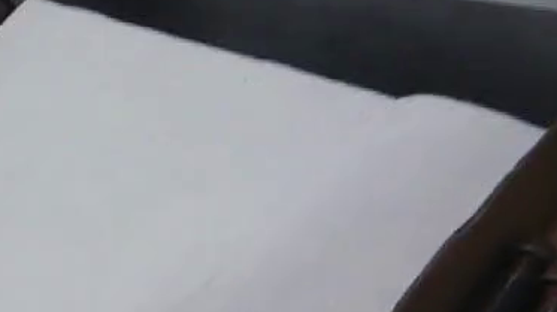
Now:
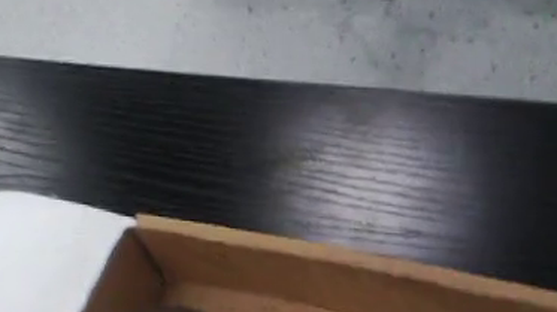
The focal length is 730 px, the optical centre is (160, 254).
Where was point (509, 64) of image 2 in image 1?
out of view
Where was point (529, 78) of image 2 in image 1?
out of view
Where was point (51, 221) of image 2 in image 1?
[459, 124]
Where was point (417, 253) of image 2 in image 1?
out of view
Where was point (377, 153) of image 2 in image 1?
out of view
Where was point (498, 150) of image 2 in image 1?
out of view
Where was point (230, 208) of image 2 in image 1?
out of view
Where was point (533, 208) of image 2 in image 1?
out of view
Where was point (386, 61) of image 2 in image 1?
out of view
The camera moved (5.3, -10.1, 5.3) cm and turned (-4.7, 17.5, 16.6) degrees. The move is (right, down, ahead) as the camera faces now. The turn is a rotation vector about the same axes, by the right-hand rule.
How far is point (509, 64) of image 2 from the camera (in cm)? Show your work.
In image 1: out of view, so can't triangulate
Depth ≈ 111.7 cm
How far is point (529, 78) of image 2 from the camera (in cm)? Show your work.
In image 1: out of view, so can't triangulate
Depth ≈ 109.6 cm
